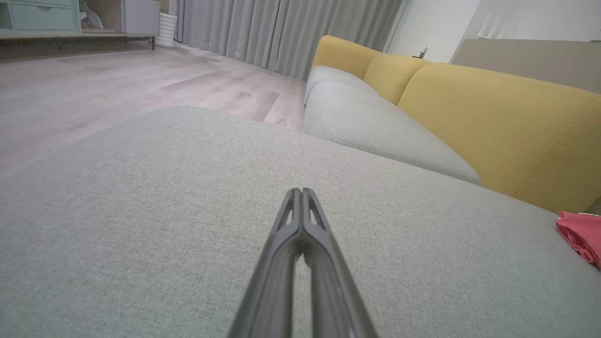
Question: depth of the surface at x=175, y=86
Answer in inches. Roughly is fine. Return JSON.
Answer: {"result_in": 64}

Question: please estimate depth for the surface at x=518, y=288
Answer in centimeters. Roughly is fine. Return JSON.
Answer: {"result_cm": 24}

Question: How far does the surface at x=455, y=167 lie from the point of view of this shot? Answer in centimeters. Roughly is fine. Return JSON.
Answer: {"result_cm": 70}

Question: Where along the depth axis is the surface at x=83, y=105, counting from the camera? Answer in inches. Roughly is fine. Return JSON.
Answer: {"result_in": 42}

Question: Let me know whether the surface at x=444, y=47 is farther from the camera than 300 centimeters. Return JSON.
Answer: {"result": false}

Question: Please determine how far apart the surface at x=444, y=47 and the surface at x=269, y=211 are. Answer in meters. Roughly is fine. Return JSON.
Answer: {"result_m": 2.16}

